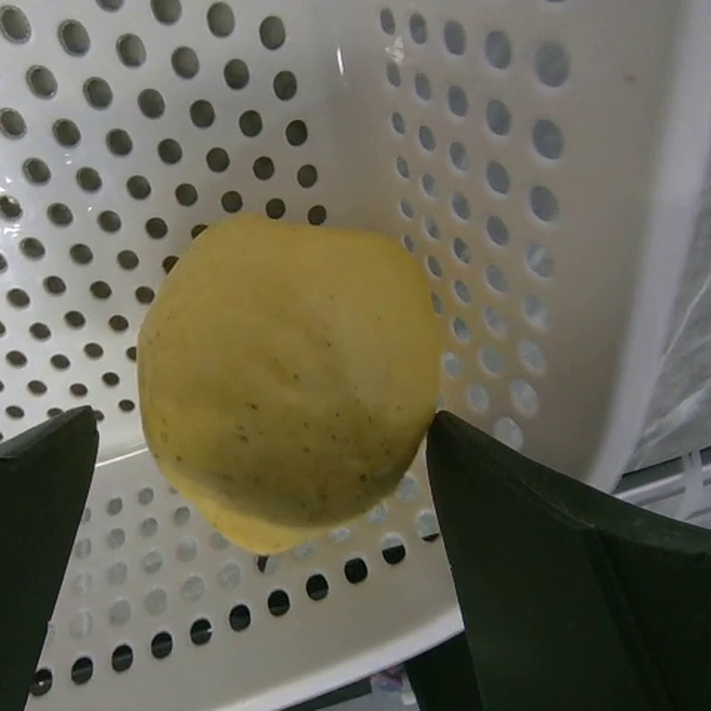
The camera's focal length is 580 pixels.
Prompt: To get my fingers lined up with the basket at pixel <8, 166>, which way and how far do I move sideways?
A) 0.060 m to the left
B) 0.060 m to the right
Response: A

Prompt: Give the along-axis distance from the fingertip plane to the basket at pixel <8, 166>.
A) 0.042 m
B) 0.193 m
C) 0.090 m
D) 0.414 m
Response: A

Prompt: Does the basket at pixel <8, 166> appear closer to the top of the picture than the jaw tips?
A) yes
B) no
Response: A

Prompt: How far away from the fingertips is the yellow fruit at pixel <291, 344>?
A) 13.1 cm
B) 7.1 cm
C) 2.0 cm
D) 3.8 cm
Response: D

